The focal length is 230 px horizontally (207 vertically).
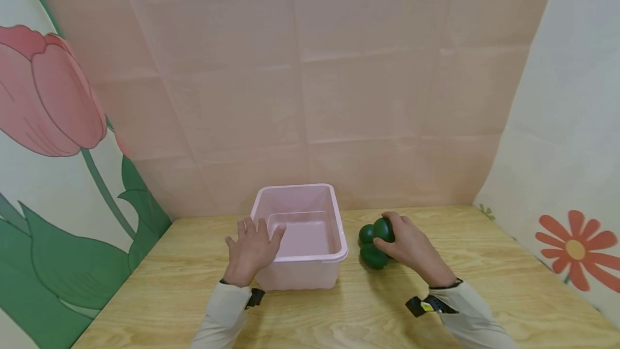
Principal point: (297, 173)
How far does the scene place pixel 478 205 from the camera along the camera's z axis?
2.414 feet

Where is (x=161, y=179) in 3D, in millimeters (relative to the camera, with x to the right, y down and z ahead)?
(-419, 20, 706)

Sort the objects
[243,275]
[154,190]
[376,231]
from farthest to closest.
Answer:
[154,190] → [376,231] → [243,275]

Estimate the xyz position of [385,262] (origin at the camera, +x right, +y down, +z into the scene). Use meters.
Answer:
(0.203, 0.226, 0.531)

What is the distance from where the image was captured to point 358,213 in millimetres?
773

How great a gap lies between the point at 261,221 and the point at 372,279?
0.961 feet

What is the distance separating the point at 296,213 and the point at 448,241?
16.81 inches

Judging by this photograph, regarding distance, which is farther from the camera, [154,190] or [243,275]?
[154,190]

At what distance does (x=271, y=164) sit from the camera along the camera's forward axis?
67.7cm

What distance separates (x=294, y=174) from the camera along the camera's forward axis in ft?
2.293

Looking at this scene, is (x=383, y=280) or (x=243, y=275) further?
(x=383, y=280)

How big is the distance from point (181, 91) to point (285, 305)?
58.7 cm

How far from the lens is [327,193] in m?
0.671

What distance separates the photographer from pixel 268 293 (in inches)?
20.25

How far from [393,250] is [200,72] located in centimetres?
58.0

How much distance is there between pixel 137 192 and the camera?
642mm

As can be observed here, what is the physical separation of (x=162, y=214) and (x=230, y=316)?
0.549 meters

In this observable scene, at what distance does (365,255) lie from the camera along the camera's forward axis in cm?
55.5

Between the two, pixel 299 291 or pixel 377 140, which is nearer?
pixel 299 291

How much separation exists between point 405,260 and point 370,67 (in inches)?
18.17

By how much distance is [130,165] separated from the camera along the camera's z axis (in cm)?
63.7

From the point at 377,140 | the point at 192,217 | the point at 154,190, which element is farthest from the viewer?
the point at 192,217

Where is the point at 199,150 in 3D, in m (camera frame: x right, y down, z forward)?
(-0.277, -0.072, 0.649)
